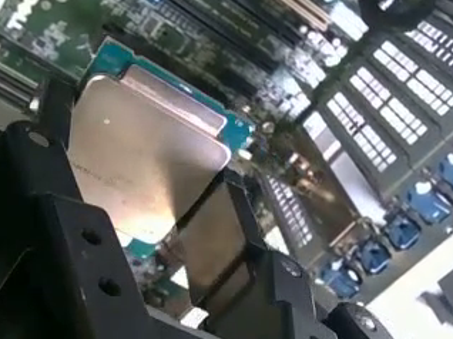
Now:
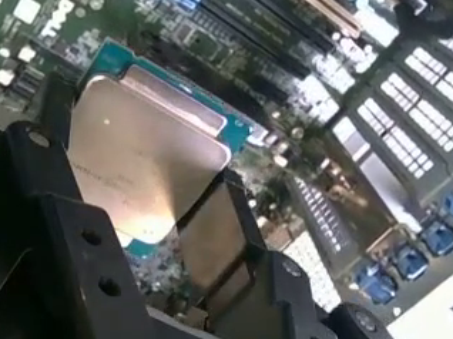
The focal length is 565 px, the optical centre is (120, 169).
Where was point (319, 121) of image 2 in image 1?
[290, 116]
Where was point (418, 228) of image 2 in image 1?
[381, 222]
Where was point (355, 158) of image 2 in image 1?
[327, 154]
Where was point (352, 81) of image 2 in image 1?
[323, 76]
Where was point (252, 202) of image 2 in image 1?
hidden
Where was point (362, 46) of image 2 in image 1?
[330, 39]
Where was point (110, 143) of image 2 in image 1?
moved
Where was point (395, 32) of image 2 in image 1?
[364, 25]
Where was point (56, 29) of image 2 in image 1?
[22, 21]
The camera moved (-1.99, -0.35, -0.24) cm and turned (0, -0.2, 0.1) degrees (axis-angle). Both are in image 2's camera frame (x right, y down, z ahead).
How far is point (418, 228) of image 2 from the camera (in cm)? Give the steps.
Same point in image 1: (381, 222)
Lens distortion: small
Corrected for the turn = (381, 222) rotated by (0, 0.2, -0.1) degrees = (383, 222)
Disparity in x = 383 - 418 = -35 px
Pixels from centre = 383 - 120 = 263 px
Depth = (focal length * move right - pixels from centre * move ahead) / disparity = (565 * (-1.99) - 263 * (-0.24)) / (-35) = (-1124.35 - (-63.12)) / (-35) = -1061.23 / (-35) = 30.3 cm
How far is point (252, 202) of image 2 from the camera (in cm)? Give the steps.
Same point in image 1: hidden, so can't triangulate
Depth by eye ~ 41.0 cm
